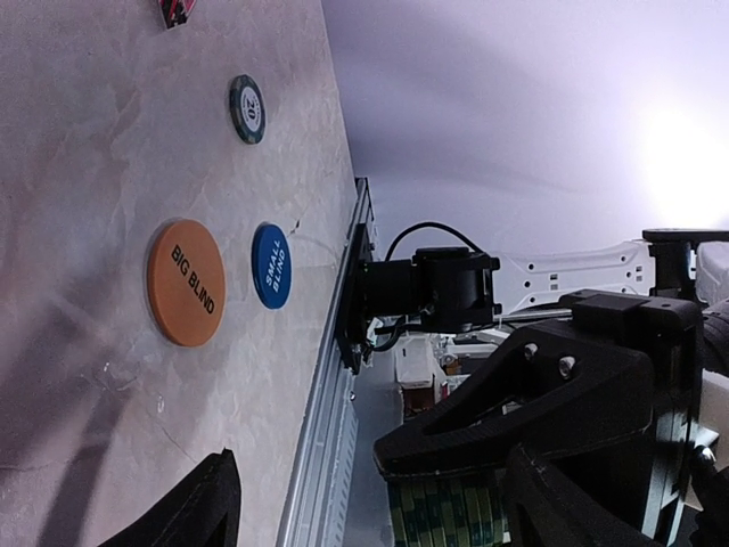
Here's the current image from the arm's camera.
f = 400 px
Query: Looking at this photo, what's the depth of the spot at (x=288, y=432)?
Result: Roughly 9.2 inches.
Query: Depth estimate for the spot at (x=112, y=476), please.
Result: Roughly 3.6 inches.
Query: Let me know the depth of the spot at (x=368, y=92).
Result: Roughly 21.1 inches.
Query: The spot at (x=272, y=457) is it farther from camera than the spot at (x=512, y=179)? (yes/no)
Result: No.
Query: 8 inches — is the spot at (x=498, y=513) closer than that to the camera? (yes/no)
Result: Yes.
Query: What is the depth value of the spot at (x=696, y=193)?
Result: Roughly 24.1 inches.
